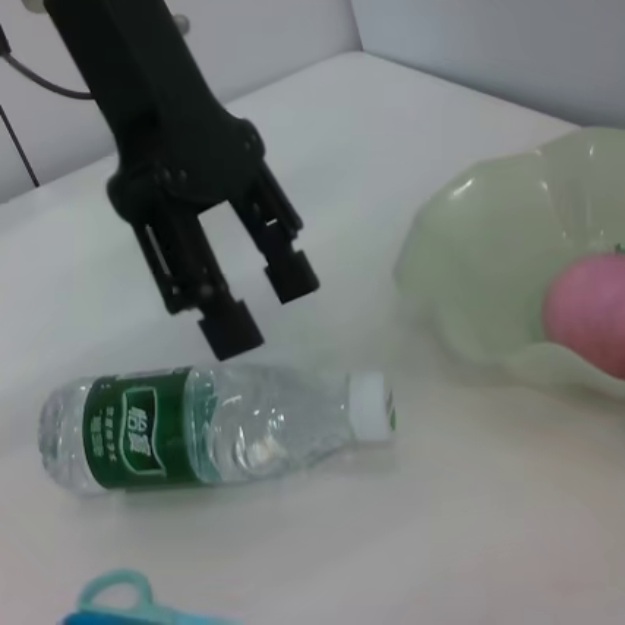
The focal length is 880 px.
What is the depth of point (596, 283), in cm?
41.2
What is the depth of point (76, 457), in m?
0.441
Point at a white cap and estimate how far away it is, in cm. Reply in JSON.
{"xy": [371, 409], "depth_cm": 41.8}
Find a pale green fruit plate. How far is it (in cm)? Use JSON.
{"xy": [488, 245], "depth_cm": 52.0}
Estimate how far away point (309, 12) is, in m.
0.902
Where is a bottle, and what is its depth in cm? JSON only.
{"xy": [211, 426], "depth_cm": 42.5}
